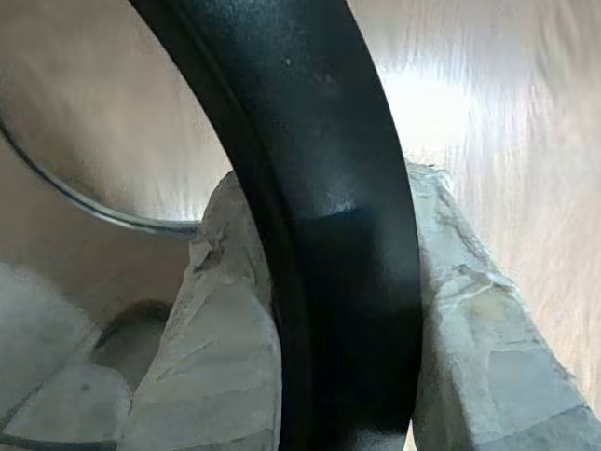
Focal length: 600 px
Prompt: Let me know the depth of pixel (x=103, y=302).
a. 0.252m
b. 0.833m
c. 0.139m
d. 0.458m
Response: b

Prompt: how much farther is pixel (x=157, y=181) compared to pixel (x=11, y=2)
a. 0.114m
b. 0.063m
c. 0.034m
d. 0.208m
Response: a

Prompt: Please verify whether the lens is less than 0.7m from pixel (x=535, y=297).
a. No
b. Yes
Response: a

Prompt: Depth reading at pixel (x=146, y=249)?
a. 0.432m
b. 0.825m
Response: b

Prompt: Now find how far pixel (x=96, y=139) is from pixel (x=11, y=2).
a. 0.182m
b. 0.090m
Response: a

